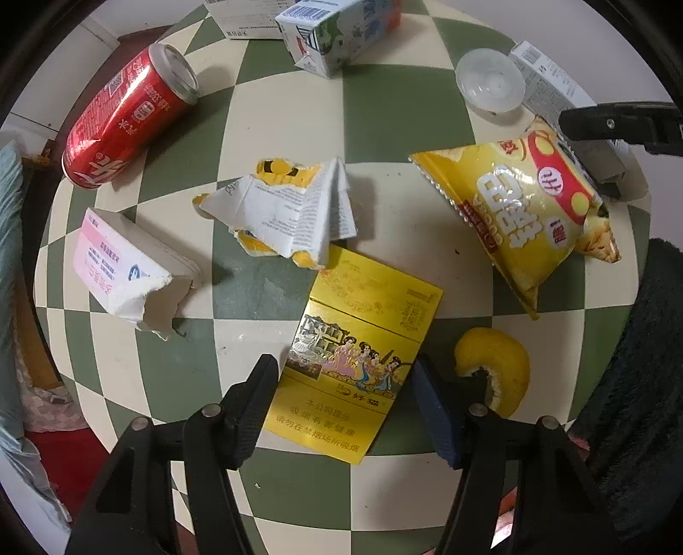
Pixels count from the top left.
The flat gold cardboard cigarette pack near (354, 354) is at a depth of 11.0 centimeters.
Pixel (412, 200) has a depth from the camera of 12.4 centimeters.
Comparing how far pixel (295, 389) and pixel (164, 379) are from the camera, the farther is pixel (164, 379).
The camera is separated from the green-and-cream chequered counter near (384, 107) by 12.3 centimeters.
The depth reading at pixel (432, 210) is 12.3 centimeters.
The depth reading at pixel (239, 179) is 11.9 centimeters.
